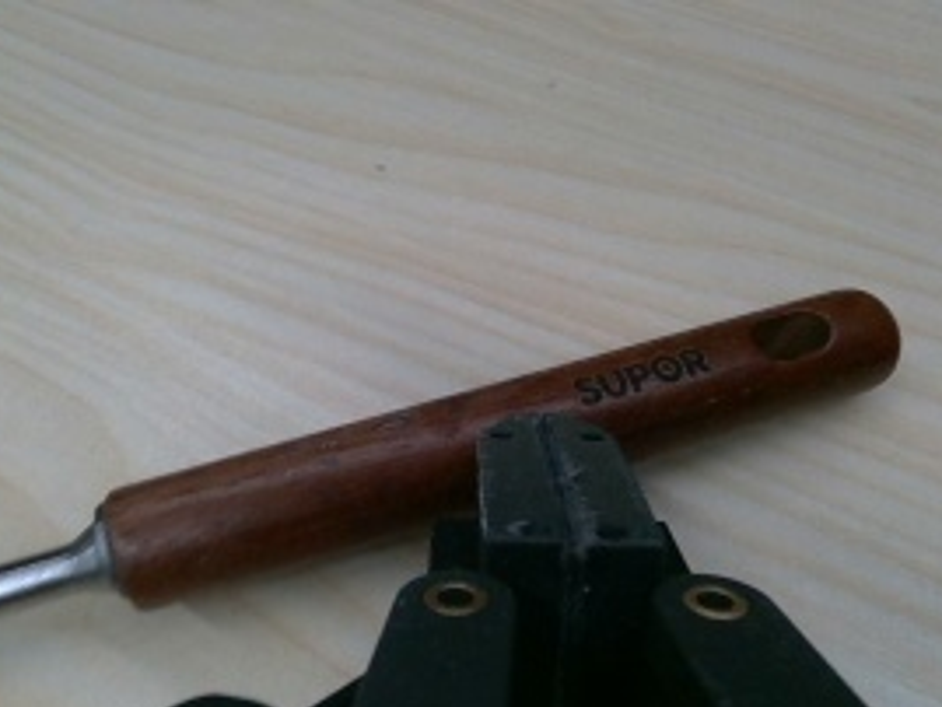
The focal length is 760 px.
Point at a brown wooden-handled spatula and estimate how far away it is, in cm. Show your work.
Pixel: (260, 509)
Edge pixels: (289, 441), (323, 551)
Apparent span = sqrt((323 - 289)^2 + (551 - 441)^2) = 115 px
True span: about 1.6 cm
Distance from the camera = focal length * true span / apparent span = 760 * 1.6 / 115 = 10.6 cm
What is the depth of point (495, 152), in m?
0.169
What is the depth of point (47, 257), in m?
0.149
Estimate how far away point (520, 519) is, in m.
0.075
